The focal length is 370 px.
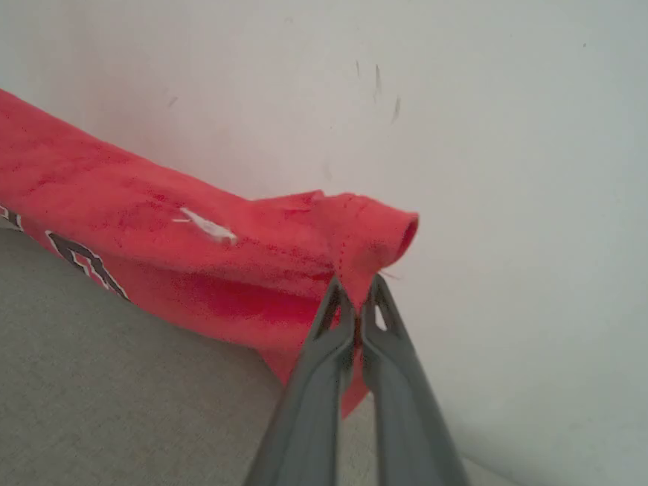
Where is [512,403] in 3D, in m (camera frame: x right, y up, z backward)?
(0.167, -0.143, -0.311)

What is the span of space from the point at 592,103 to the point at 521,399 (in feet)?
0.802

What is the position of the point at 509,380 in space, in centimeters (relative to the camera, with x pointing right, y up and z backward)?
(15.8, -11.8, -29.9)

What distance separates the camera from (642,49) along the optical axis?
0.173 meters

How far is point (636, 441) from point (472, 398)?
136mm

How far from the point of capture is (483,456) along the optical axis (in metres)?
0.360

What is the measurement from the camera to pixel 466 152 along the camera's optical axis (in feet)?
0.772

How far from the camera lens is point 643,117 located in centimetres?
18.0

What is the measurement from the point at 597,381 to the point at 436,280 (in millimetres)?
148

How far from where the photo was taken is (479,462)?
367 millimetres

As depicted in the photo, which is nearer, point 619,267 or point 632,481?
point 619,267

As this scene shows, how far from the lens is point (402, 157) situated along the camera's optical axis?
264 mm

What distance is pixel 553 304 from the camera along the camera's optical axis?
0.249 m

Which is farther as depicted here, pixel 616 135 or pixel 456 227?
pixel 456 227

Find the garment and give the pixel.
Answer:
(144, 214)

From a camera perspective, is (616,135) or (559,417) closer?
(616,135)

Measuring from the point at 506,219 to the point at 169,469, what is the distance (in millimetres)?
263

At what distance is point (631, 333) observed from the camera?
9.25 inches
